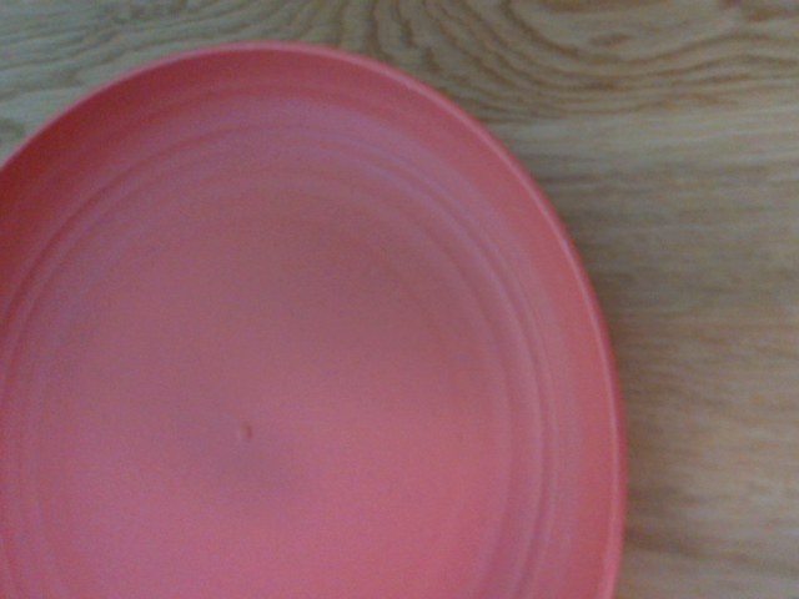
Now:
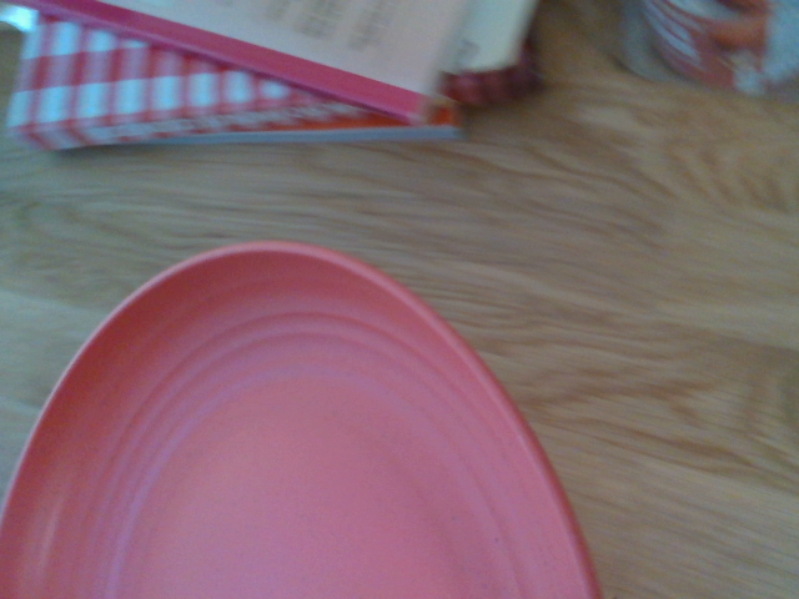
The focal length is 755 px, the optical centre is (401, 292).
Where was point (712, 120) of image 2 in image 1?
out of view
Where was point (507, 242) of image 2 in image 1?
out of view
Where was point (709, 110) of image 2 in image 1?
out of view
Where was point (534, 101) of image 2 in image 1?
out of view
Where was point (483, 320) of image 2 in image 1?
[77, 46]
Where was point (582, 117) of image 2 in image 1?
out of view
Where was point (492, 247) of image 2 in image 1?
out of view
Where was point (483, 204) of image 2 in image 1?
out of view
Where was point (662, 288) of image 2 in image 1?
out of view
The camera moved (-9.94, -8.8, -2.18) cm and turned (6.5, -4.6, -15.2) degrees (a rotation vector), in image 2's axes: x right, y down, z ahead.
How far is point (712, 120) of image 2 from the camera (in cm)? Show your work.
Same point in image 1: out of view, so can't triangulate
Estimated depth ≈ 29.1 cm
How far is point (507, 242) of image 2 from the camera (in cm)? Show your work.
Same point in image 1: out of view, so can't triangulate
Estimated depth ≈ 30.2 cm
